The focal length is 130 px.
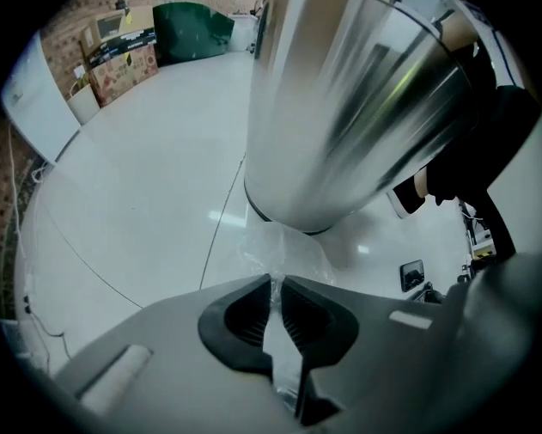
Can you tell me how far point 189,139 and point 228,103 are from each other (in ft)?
0.672

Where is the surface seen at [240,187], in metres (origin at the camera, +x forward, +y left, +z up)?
(0.254, 0.063, 0.059)

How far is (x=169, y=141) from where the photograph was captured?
0.246 metres

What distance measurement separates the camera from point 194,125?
0.907 ft

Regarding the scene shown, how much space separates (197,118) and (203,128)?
0.182 ft

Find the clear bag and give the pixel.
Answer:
(278,251)

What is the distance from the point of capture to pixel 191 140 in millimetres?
261

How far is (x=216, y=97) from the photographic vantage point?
330mm

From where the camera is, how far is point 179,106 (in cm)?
28.4

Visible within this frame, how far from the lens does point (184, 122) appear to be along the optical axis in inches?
10.66

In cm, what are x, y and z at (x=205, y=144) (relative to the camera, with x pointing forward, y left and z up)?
(26.7, 15.7, 17.3)

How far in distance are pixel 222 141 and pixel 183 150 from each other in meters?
0.098

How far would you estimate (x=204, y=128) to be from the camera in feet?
0.919

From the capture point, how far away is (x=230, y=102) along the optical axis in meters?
0.335

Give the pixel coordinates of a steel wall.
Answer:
(357,110)
